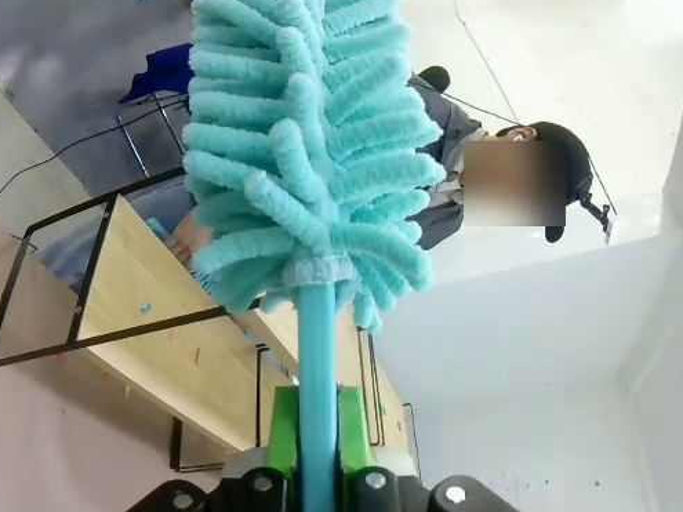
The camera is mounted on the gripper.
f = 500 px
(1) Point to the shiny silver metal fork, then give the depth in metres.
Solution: I don't see a shiny silver metal fork.
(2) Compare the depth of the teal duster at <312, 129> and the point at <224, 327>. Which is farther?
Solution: Probably the point at <224, 327>.
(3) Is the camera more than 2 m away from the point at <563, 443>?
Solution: yes
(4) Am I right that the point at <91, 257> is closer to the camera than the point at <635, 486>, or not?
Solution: yes
